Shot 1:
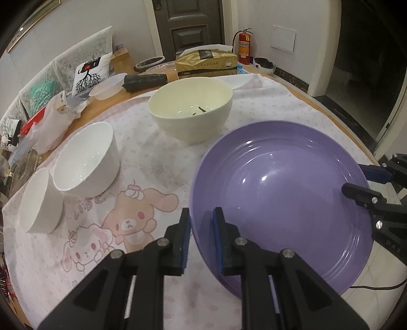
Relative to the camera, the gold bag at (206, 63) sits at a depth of 31.6 cm.
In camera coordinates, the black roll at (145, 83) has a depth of 34.6 cm.
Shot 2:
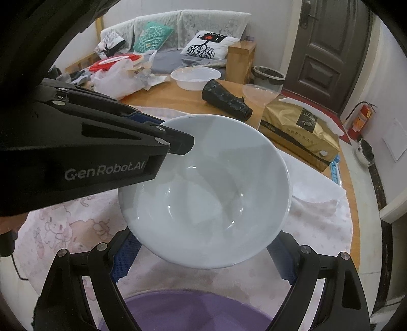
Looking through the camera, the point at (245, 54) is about 65.4 cm away.
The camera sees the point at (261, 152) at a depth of 12.1 cm.
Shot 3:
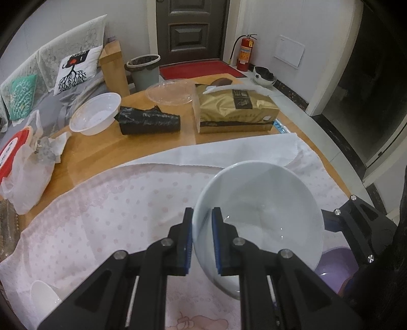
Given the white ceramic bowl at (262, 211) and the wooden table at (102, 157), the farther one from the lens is the wooden table.
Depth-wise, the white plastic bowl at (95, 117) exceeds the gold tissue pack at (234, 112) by 6.1 cm.
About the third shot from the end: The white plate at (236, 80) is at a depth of 31.3 cm.
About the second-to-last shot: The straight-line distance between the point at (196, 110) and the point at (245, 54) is 65.4 cm.
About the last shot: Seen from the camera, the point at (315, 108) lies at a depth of 109.4 cm.
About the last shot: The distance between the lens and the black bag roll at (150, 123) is 26.3 cm.
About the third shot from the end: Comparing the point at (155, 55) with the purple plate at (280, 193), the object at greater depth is the point at (155, 55).
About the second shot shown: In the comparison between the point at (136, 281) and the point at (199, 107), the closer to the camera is the point at (136, 281).
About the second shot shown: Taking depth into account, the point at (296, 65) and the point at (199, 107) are 168.2 cm apart.
